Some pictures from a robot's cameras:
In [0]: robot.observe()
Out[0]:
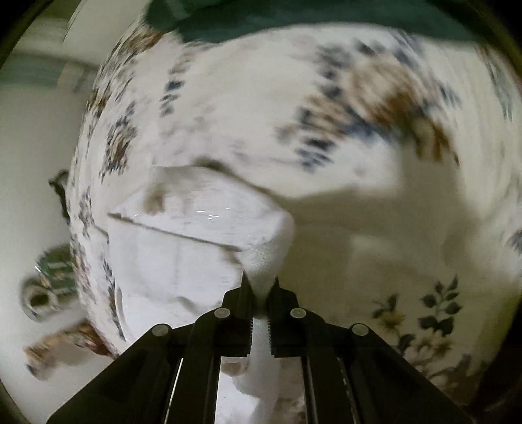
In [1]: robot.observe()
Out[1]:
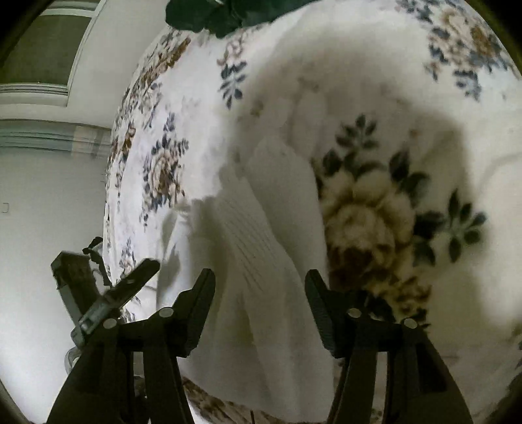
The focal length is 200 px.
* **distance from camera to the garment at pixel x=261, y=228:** 161 mm
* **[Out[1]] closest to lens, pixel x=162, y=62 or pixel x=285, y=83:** pixel x=285, y=83
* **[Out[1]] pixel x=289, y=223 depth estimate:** 162 mm
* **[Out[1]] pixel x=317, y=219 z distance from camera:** 157 mm
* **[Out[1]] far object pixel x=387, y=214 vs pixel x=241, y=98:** pixel x=241, y=98
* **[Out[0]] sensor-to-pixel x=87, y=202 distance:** 407 mm
